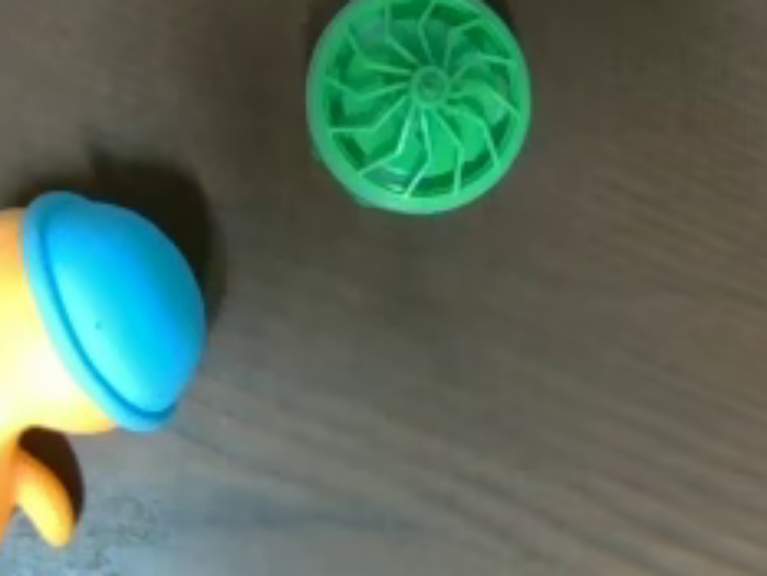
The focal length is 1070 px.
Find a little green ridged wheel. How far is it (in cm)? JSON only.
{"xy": [419, 90], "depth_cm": 23.8}
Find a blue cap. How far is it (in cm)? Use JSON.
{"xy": [110, 278], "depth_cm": 21.6}
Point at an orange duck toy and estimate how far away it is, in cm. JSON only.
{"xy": [67, 353], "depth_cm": 21.3}
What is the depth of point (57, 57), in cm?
25.2
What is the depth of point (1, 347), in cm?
21.9
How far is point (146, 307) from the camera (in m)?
0.22
